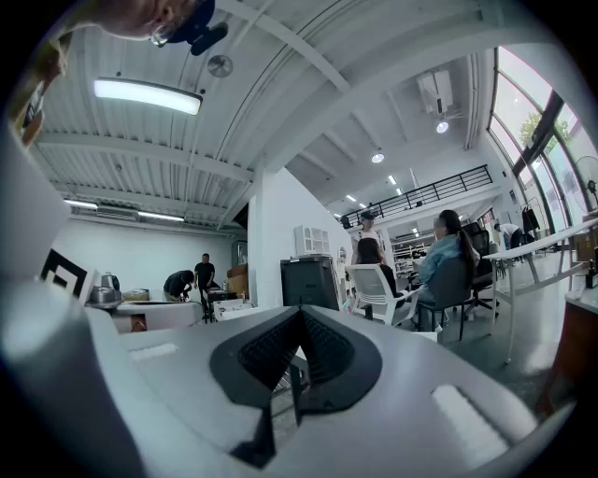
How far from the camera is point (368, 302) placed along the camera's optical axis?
108.5cm

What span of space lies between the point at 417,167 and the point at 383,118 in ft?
7.599

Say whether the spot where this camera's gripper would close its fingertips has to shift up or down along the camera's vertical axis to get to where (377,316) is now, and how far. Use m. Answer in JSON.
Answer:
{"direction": "down", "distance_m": 0.618}

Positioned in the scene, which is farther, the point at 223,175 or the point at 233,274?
the point at 233,274

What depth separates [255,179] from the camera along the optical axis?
2002 mm

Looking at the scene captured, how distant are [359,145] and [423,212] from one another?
3.536m

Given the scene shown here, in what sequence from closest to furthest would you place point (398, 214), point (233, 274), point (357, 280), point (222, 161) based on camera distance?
point (357, 280), point (222, 161), point (233, 274), point (398, 214)

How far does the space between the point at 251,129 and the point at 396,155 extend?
5703 mm

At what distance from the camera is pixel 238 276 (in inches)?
88.95

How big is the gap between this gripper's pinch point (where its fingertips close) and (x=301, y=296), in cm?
152.4

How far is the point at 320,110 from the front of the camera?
1.097 metres

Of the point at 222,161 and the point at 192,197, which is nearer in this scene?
the point at 222,161

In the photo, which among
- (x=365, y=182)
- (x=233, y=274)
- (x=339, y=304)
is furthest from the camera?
(x=365, y=182)

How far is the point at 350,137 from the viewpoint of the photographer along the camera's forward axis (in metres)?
4.515

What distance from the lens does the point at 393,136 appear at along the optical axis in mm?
3999

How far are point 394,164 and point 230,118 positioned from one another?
5944 millimetres

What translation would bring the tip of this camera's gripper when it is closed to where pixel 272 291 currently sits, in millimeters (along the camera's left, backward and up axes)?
(328, -1443, -580)

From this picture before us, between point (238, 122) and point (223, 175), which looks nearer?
point (238, 122)

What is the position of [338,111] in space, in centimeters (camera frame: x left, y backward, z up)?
(-35.7, -106.3, 120.4)

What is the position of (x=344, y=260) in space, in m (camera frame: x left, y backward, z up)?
(-1.296, -4.126, -0.724)

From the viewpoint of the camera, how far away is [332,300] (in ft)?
4.918

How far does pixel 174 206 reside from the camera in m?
2.613

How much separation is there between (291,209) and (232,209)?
1.398 meters

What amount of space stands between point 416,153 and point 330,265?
5793 mm

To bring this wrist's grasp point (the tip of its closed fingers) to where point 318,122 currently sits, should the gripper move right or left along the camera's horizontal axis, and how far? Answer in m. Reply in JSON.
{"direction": "right", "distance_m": 0.177}

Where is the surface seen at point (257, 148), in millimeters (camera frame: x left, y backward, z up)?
(632, -1787, 1269)

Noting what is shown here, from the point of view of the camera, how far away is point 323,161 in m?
5.795
